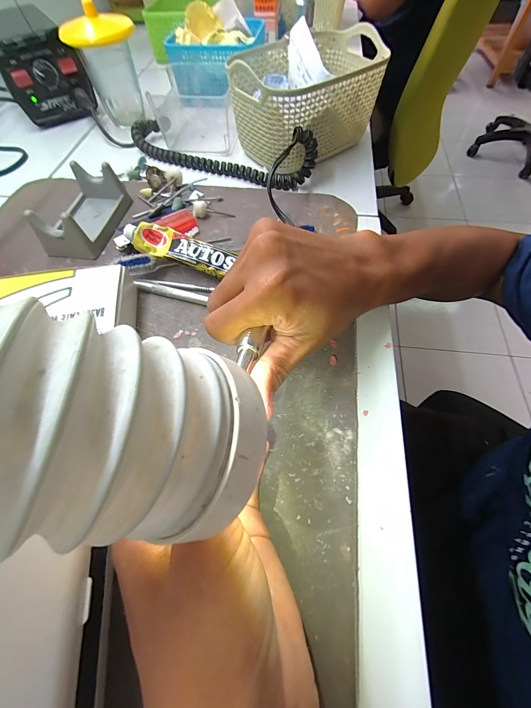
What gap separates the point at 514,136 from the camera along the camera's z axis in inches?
61.74

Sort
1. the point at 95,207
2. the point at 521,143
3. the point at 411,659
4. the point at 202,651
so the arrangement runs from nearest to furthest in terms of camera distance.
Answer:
1. the point at 202,651
2. the point at 411,659
3. the point at 95,207
4. the point at 521,143

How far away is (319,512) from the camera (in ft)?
0.556

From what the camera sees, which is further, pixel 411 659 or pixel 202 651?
pixel 411 659

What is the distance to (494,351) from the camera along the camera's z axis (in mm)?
1054

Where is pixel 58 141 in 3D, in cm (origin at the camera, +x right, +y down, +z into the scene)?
(-31.7, -32.4, 44.5)

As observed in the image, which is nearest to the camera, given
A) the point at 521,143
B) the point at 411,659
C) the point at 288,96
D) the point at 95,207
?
the point at 411,659

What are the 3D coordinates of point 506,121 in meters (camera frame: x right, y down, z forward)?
(1.337, -1.294, 1.620)

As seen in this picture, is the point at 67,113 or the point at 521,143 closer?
the point at 67,113

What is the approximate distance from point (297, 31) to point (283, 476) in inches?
17.56

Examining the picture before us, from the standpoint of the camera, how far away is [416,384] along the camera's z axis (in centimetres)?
105.6

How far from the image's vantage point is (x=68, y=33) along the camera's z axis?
340mm

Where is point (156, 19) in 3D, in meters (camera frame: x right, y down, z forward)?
(-0.184, -0.563, 0.491)

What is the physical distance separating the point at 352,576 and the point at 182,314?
21.0cm

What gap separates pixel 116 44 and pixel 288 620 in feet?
1.898

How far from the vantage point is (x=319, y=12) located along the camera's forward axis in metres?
0.541

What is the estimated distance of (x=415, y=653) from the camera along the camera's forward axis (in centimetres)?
14.3

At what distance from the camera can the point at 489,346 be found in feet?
3.465

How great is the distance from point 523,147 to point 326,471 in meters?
2.274

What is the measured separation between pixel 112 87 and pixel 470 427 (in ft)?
2.255

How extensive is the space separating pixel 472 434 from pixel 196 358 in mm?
464

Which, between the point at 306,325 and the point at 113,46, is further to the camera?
the point at 113,46

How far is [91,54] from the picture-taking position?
0.360 m
